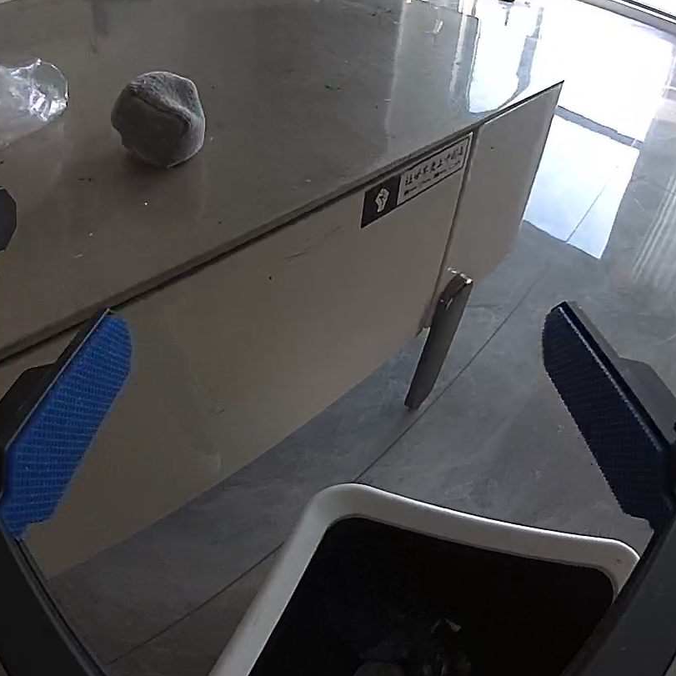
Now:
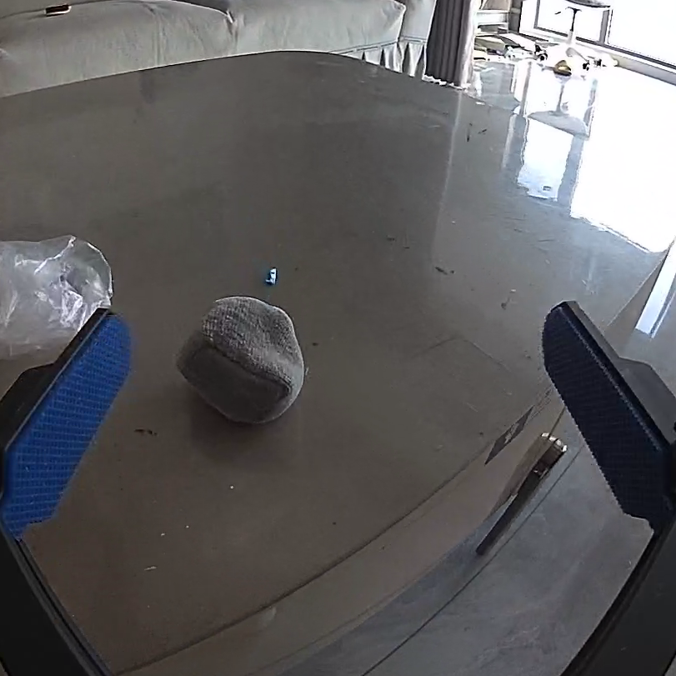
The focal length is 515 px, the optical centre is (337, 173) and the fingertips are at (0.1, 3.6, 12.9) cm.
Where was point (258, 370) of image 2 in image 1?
[166, 108]
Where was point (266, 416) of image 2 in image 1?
[173, 156]
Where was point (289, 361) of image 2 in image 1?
[193, 113]
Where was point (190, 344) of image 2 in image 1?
[120, 95]
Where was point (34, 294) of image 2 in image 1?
[9, 91]
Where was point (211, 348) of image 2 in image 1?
[134, 96]
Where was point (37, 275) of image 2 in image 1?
[11, 78]
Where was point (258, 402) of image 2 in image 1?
[166, 136]
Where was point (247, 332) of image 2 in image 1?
[160, 87]
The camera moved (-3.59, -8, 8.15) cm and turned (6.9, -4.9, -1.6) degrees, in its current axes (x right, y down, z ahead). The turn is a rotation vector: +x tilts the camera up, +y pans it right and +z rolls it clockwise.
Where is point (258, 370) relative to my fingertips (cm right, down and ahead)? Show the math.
Match in image 1: (166, 108)
Lens distortion: too large to triangulate
Estimated depth ≈ 18.7 cm
Right of the camera ≈ -3.0 cm
Down from the camera ≈ 7.6 cm
From the fingertips = (right, down, depth) − fingertips = (-3.0, 7.6, 18.7) − (0.1, 3.6, 12.9) = (-3.1, 4.0, 5.8) cm
If I closed now, would that point be between the fingertips? no
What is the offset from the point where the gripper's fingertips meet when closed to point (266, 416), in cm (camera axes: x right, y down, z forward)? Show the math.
Match in image 1: (173, 156)
Lens distortion: too large to triangulate
Estimated depth ≈ 19.5 cm
Right of the camera ≈ -2.9 cm
Down from the camera ≈ 10.1 cm
From the fingertips = (right, down, depth) − fingertips = (-2.9, 10.1, 19.5) − (0.1, 3.6, 12.9) = (-3.0, 6.5, 6.6) cm
If I closed now, would that point be between the fingertips? no
